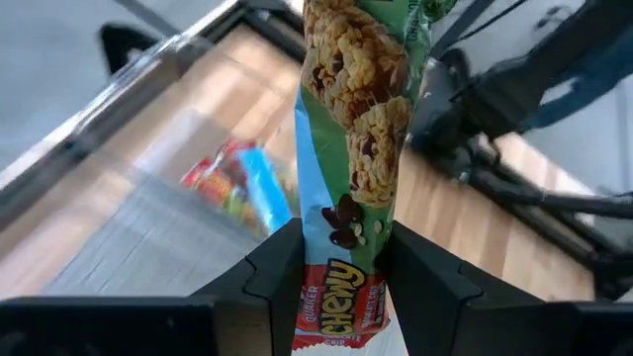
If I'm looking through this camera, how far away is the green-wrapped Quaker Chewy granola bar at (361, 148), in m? ~0.079 m.
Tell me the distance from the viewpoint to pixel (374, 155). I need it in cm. ~7.9 cm.
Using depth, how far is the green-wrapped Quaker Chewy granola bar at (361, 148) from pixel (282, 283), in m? ~0.037 m.
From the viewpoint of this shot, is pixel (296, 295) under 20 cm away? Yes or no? Yes.
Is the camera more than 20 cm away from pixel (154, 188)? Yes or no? Yes.
